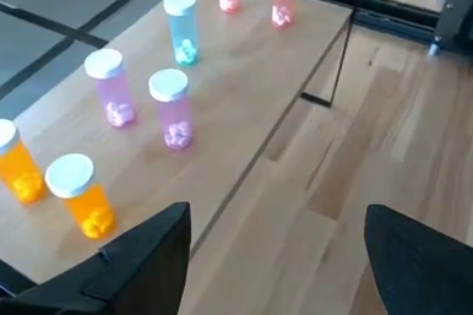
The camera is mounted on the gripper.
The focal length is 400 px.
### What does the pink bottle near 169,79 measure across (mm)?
around 22 mm

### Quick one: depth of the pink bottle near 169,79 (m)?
around 0.275 m

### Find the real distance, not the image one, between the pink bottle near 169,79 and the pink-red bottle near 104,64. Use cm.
around 5.2 cm

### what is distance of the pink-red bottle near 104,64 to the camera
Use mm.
around 285 mm

